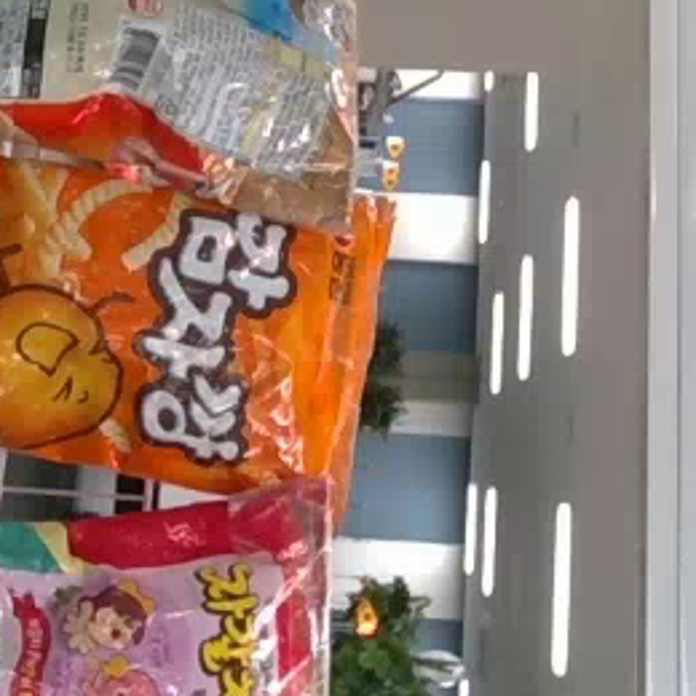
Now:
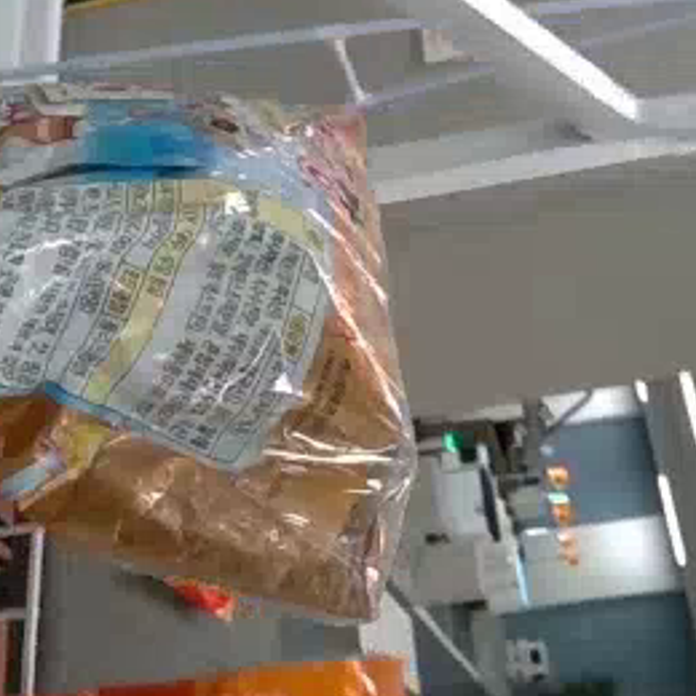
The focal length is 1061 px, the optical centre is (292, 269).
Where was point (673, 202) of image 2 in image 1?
out of view
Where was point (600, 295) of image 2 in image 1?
out of view
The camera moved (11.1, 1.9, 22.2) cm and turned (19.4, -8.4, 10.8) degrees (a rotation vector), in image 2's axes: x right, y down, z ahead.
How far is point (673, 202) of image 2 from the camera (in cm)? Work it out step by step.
In image 1: out of view, so can't triangulate
Depth ≈ 155.7 cm
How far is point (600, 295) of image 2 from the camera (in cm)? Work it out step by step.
In image 1: out of view, so can't triangulate
Depth ≈ 173.7 cm
